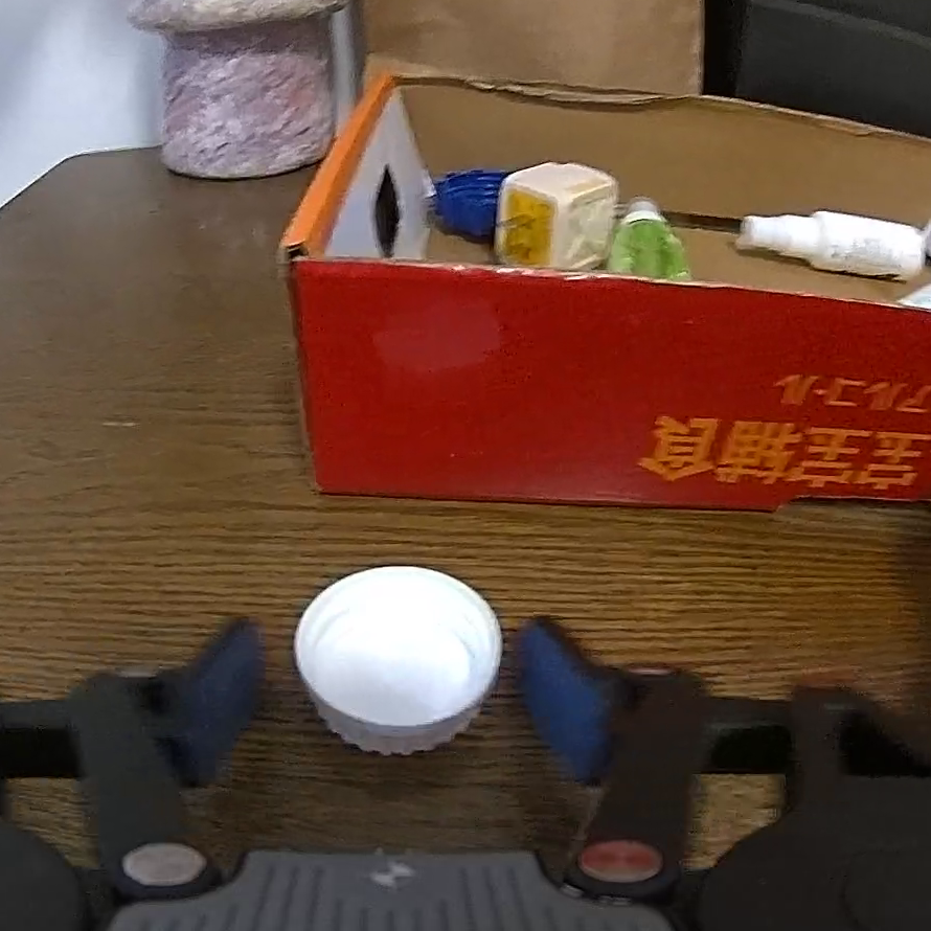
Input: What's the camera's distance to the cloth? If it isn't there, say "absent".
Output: absent
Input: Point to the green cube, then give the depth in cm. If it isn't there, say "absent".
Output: absent
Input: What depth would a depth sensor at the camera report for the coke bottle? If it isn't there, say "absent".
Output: absent
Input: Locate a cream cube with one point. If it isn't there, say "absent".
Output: 552,214
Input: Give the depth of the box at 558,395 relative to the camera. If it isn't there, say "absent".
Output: 18.3 cm
